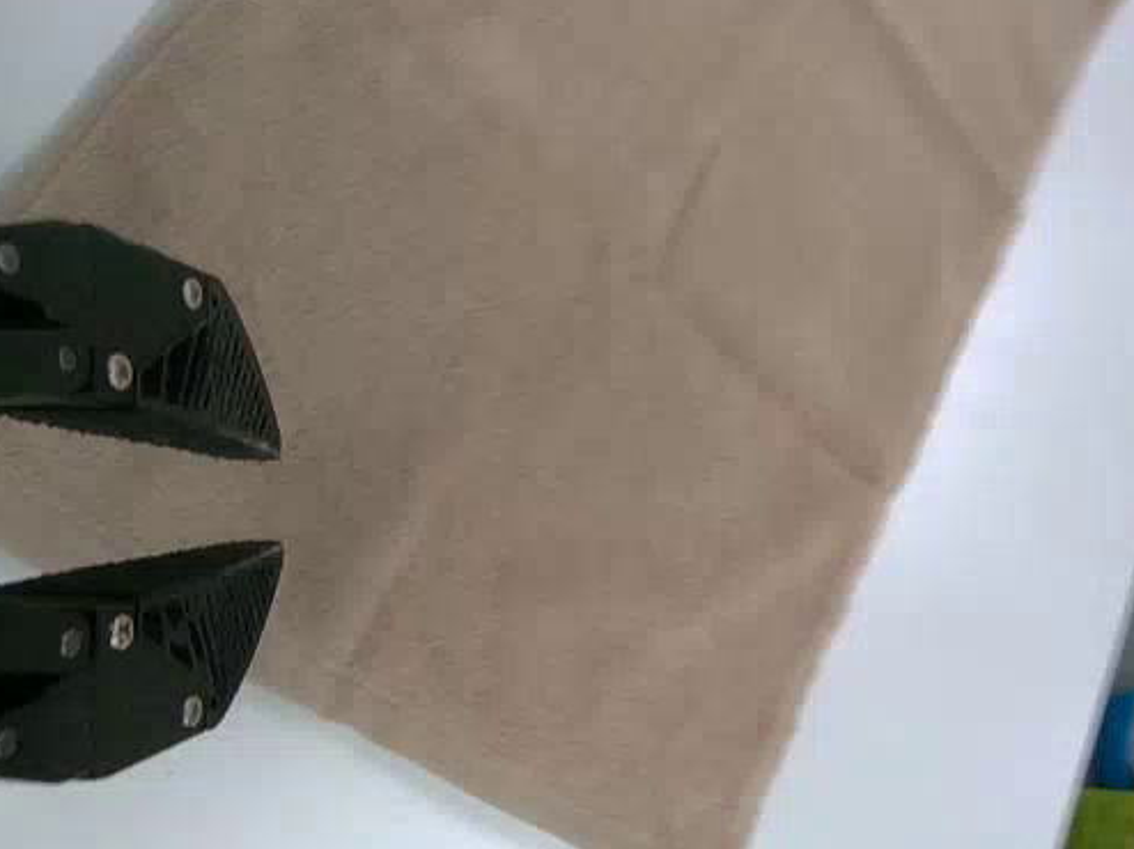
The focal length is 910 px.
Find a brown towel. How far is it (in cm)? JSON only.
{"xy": [602, 248], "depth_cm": 33.3}
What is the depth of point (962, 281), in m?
0.442
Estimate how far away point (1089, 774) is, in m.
1.911
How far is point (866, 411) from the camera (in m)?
0.402
